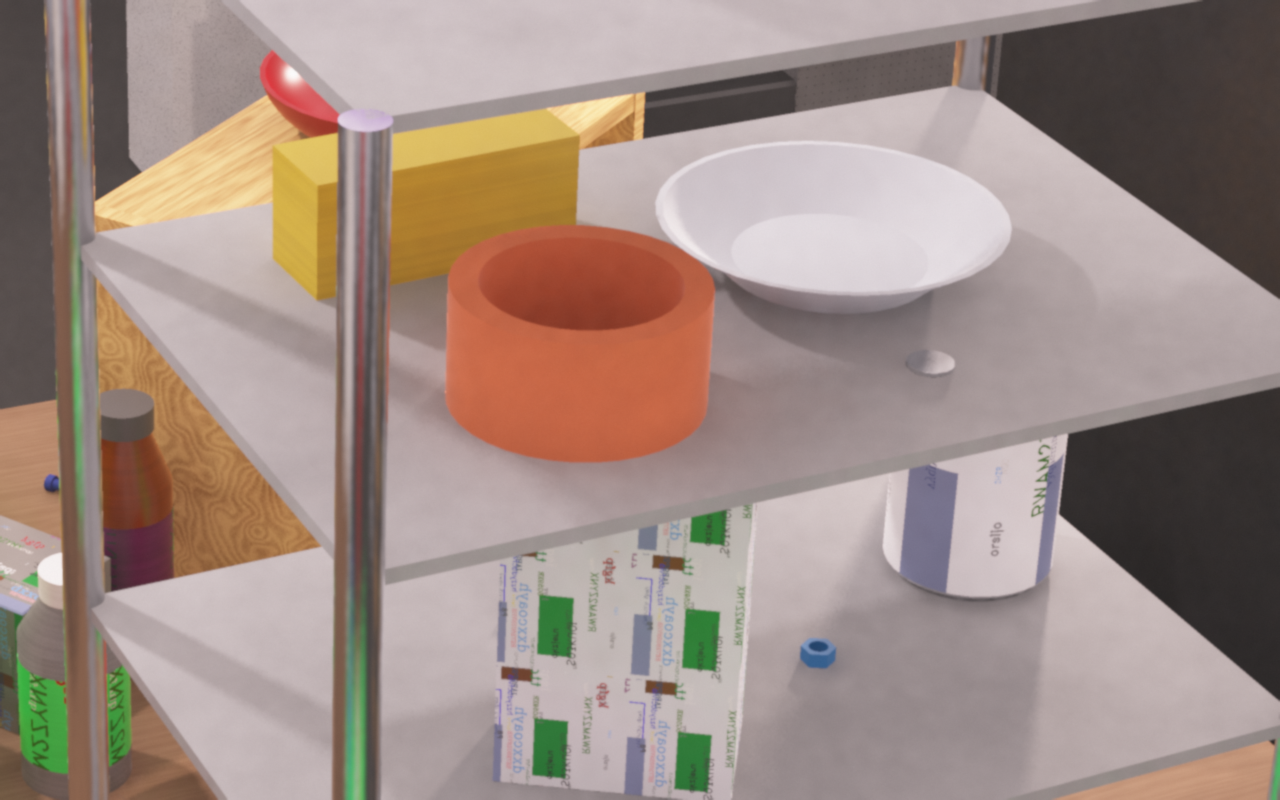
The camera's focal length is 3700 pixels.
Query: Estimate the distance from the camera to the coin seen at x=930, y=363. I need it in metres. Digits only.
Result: 1.41
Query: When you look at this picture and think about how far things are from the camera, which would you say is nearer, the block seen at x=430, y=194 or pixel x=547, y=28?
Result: pixel x=547, y=28
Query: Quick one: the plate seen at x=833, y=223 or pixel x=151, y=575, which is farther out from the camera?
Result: pixel x=151, y=575
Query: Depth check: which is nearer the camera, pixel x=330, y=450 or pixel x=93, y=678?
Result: pixel x=330, y=450
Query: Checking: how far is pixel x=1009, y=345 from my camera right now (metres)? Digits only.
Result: 1.43
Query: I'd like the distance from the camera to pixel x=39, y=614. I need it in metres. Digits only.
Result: 1.70
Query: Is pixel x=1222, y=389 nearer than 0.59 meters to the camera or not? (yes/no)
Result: No
